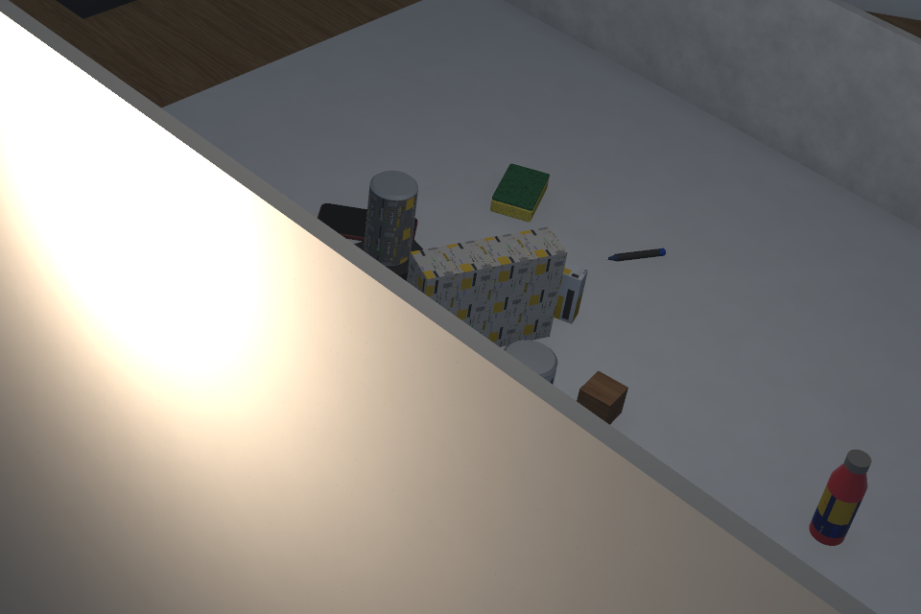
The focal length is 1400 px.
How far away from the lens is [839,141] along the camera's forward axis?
7.788ft

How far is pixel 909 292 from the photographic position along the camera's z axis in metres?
2.206

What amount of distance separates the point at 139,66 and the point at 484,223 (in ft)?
6.773

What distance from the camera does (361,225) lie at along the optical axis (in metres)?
2.157

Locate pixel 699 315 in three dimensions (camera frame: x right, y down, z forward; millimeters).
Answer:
(360, 12, 2103)

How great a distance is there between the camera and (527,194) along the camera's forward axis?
223.5cm

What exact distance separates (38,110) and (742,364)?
41.35 inches

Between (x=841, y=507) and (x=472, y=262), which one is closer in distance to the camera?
(x=841, y=507)

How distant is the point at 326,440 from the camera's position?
4.554ft

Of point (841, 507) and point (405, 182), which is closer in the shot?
point (841, 507)

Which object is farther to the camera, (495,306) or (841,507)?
(495,306)

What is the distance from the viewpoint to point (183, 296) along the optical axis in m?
1.464

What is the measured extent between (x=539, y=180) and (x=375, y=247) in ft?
1.430

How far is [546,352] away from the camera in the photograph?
1834mm

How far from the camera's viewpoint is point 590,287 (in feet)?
6.963

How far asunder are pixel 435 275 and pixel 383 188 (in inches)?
5.52

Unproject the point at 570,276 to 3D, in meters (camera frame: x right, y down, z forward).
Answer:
(0.157, -0.043, 2.001)
